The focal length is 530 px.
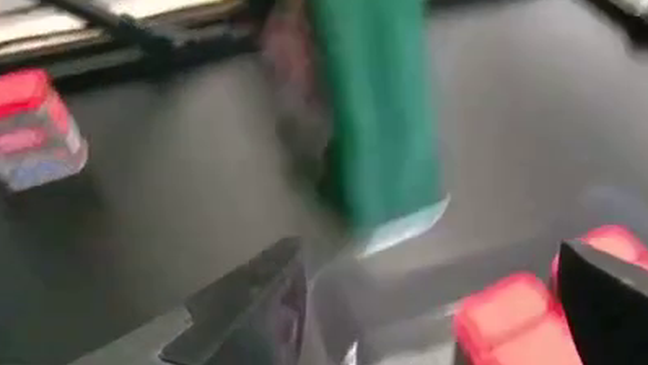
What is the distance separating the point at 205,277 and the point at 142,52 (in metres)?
0.327

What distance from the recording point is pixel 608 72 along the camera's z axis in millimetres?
519

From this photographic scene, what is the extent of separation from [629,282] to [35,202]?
51.3 cm

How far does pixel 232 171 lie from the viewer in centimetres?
49.0

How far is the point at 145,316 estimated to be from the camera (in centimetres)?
39.6

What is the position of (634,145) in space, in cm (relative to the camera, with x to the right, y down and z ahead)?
(27.6, -3.2, 44.3)

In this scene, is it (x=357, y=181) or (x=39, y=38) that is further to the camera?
(x=39, y=38)

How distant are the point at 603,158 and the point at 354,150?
385mm

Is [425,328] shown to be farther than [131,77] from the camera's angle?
No

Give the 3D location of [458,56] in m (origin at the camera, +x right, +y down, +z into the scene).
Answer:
(0.149, -0.140, 0.572)

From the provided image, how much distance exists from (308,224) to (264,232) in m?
0.036

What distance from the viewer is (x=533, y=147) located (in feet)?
1.504

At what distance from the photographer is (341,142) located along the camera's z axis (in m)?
0.134

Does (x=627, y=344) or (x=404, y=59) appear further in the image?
(x=404, y=59)

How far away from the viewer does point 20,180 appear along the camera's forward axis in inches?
19.66

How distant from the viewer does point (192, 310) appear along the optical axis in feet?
0.246

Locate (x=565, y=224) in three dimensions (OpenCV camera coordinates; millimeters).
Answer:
(189, 33, 395)

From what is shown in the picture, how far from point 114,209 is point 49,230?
53 millimetres

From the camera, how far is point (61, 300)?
41.6 centimetres

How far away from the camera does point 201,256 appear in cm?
42.6

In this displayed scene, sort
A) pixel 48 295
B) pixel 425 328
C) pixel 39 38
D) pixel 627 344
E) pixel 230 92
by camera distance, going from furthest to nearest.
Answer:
pixel 39 38
pixel 230 92
pixel 48 295
pixel 425 328
pixel 627 344

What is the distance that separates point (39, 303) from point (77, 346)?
54 millimetres

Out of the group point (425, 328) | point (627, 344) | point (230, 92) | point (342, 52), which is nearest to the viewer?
point (627, 344)
